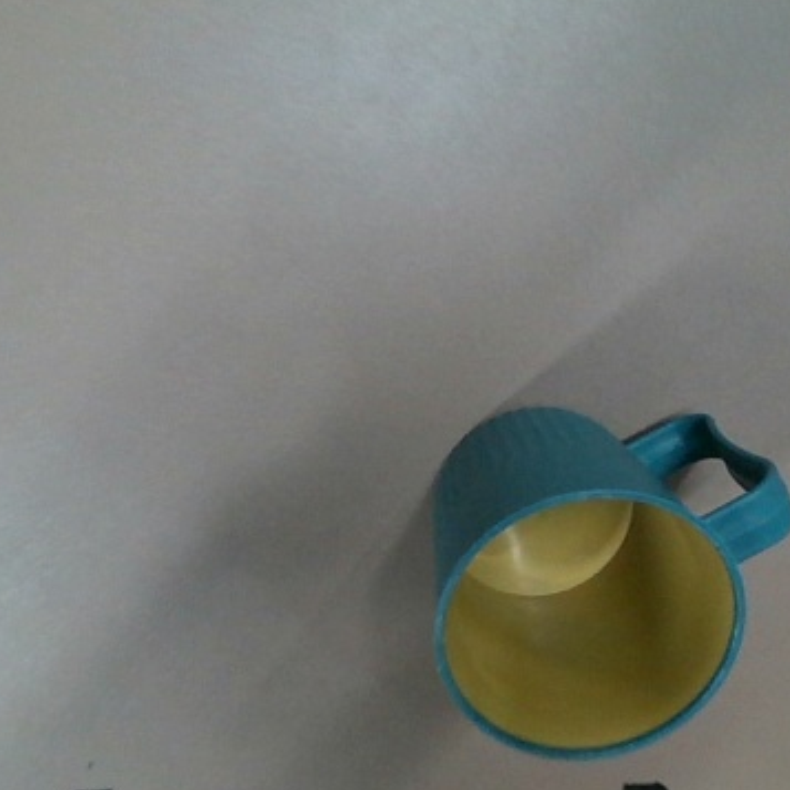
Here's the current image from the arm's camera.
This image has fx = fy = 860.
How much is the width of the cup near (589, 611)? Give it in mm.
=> Roughly 79 millimeters.
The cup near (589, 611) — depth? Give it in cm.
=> Roughly 30.9 centimeters.
